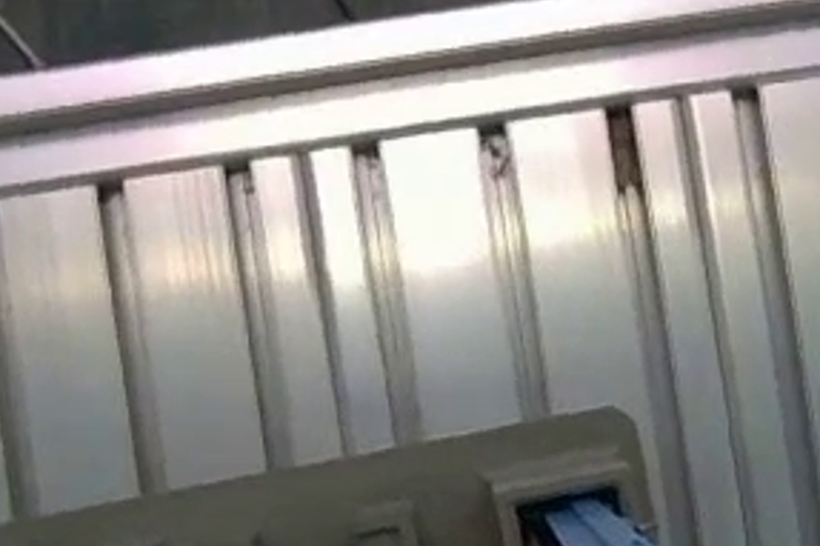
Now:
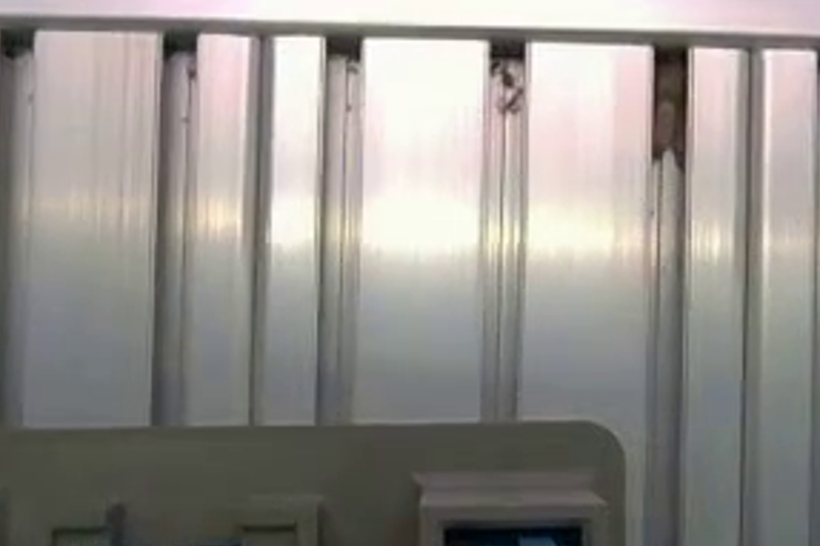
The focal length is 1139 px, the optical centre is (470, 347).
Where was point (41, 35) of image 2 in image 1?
[127, 182]
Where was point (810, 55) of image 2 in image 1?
[725, 94]
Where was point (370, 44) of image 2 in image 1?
[384, 144]
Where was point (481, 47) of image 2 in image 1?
[470, 131]
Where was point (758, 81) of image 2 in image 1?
[689, 120]
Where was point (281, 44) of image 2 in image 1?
[316, 156]
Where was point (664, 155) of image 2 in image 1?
[627, 190]
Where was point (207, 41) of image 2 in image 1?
[258, 165]
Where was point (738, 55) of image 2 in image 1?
[670, 103]
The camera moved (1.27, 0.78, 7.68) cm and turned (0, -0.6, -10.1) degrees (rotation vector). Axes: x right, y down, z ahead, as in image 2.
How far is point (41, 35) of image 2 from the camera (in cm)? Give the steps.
Match in image 1: (127, 182)
Lens distortion: small
Corrected for the turn = (127, 182) rotated by (0, 0.6, 10.1) degrees = (174, 126)
Disparity in x = 174 - 41 = 133 px
Pixels from centre = 174 - 470 = -296 px
Depth = (focal length * move right - pixels from centre * move ahead) / disparity = (1139 * 1.27 - (-296) * 7.68) / 133 = (1446.53 - (-2273.28)) / 133 = 3719.81 / 133 = 28.0 cm
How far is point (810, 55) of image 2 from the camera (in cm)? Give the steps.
Match in image 1: (725, 94)
Lens distortion: small
Corrected for the turn = (725, 94) rotated by (0, 0.6, 10.1) degrees = (778, 143)
Disparity in y = 143 - 55 = 88 px
Pixels from centre = 143 - 347 = -204 px
Depth = (focal length * move down - pixels from centre * move ahead) / disparity = (1139 * 0.78 - (-204) * 7.68) / 88 = (888.42 - (-1566.72)) / 88 = 2455.14 / 88 = 27.9 cm
